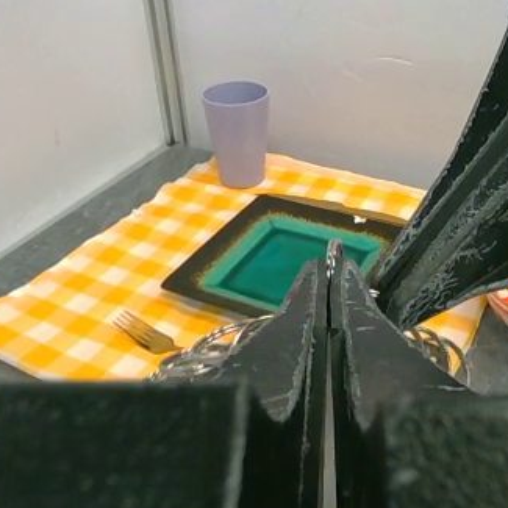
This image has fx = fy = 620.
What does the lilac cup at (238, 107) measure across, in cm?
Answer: 7.3
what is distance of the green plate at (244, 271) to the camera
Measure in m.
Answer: 0.662
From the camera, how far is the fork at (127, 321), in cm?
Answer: 60.4
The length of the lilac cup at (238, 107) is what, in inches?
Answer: 5.5
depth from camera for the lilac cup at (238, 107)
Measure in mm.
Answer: 763
